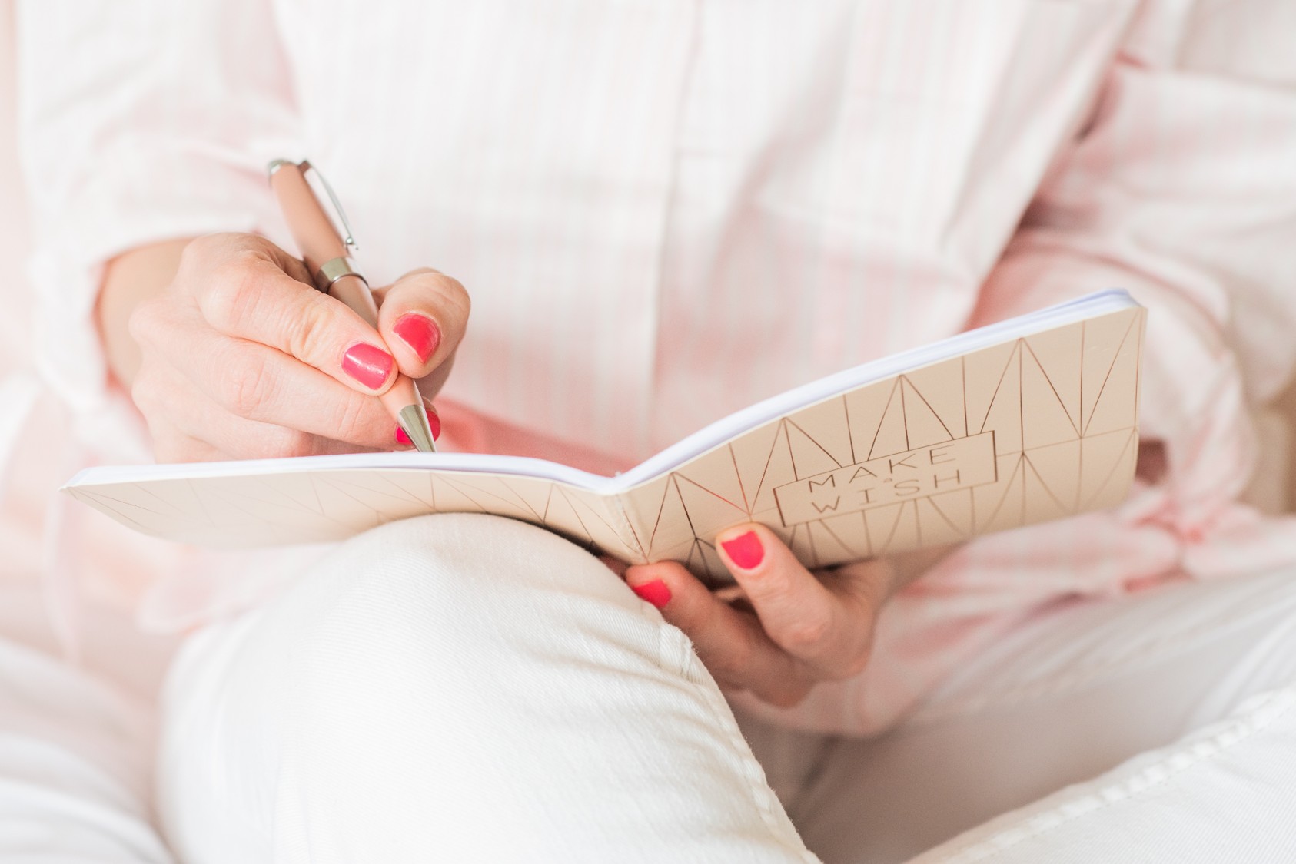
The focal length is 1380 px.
### At what distance from the camera does the pen appear?
353 millimeters

### Let me know the depth of the pen clip.
368 millimeters

### How far is the open notebook from where the picture was taken?
319 millimeters

### Estimate the distance from the camera to the spot at pixel [830, 164].
452 millimeters

### Depth estimate for the spot at pixel [231, 142], please.
476 millimeters

### If you measured from the camera, would the spot at pixel [565, 370] or the spot at pixel [260, 387] be closer?
the spot at pixel [260, 387]

